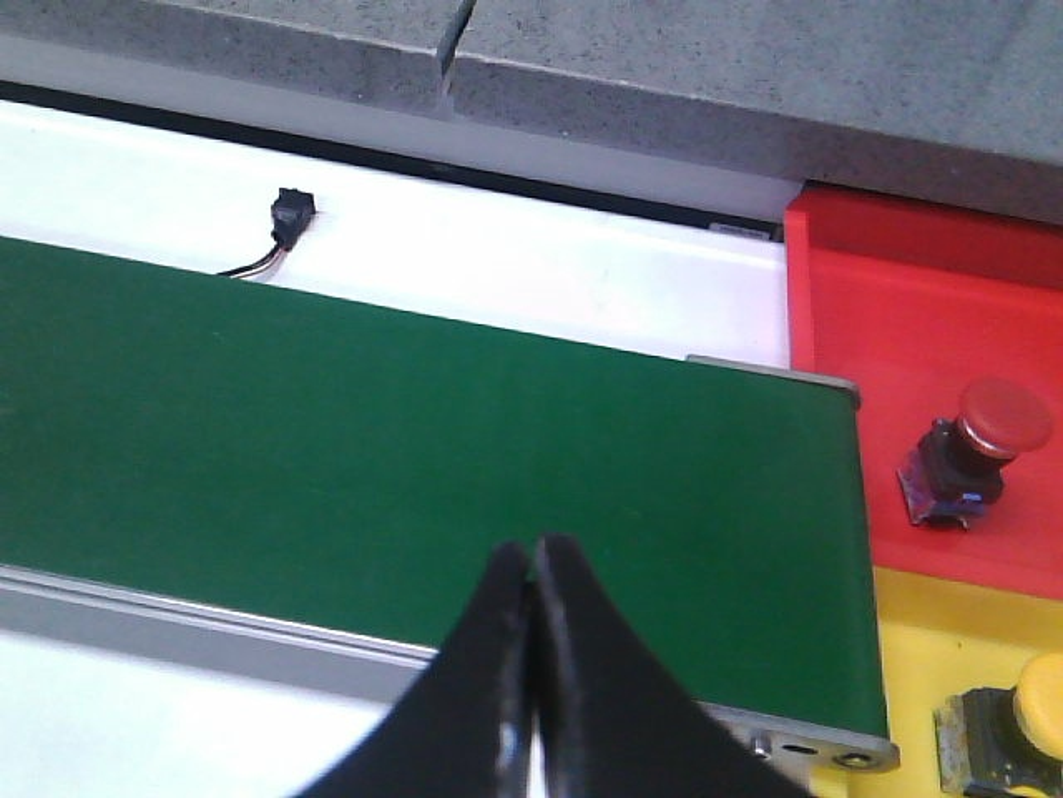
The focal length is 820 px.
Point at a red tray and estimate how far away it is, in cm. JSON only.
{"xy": [917, 298], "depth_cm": 50.5}
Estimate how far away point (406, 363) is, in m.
0.353
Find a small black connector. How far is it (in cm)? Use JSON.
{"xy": [293, 208], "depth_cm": 49.2}
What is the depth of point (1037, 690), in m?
0.283
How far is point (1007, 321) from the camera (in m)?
0.499
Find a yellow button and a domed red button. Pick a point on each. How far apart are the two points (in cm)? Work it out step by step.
Yellow button: pixel (1038, 690), depth ≈ 28.3 cm
Domed red button: pixel (1005, 419), depth ≈ 35.2 cm
Gap in the image plane ≈ 9.4 cm
Depth gap = 35.2 − 28.3 = 6.9 cm
Straight-line distance = √(gap in the image plane² + depth gap²) = √(9.4² + 6.9²) = 11.7 cm
